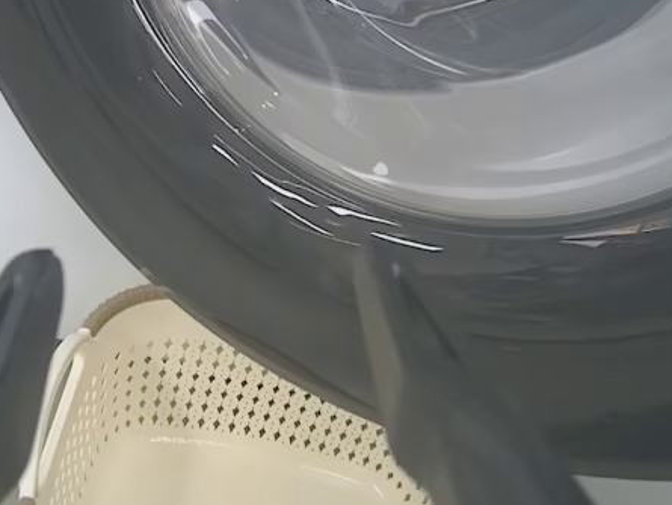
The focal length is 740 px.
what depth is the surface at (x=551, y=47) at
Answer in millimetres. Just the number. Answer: 418
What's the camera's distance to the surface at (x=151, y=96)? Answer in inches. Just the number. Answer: 14.4
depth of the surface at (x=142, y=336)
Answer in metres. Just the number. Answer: 0.496
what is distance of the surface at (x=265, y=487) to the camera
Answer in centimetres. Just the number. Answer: 57.1
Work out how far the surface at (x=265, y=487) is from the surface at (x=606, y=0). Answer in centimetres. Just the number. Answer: 40.2
